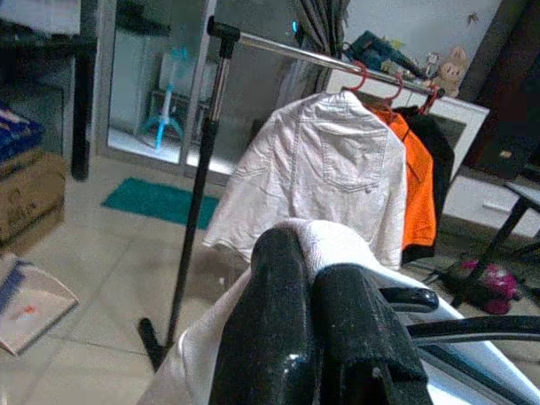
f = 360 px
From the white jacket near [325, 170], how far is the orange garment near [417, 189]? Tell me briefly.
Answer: Approximately 0.236 metres.
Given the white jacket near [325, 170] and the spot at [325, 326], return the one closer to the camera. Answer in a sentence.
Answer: The spot at [325, 326] is the nearer one.
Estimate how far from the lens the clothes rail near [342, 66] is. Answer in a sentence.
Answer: Its depth is about 0.781 metres.
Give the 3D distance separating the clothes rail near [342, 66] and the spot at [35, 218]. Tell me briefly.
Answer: Estimated: 1.125 metres.
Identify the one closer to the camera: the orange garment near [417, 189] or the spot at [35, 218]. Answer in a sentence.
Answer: It looks like the orange garment near [417, 189] is nearer.
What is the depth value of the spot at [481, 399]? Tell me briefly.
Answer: 0.120 metres from the camera.
